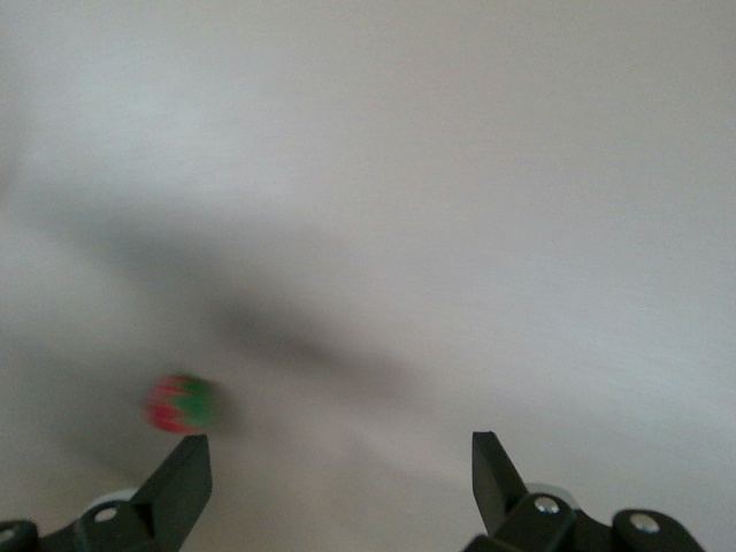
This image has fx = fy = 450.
What is the depth value of point column 154, row 451 (inches)?
=> 10.3
the camera and point column 521, row 35 less than 4.4 inches apart? Yes or no?
=> No.
does point column 519, row 119 sit further than 20 inches away from the lens
Yes or no?
=> No.
please estimate depth for point column 117, row 154
(in inches)
=> 10.4
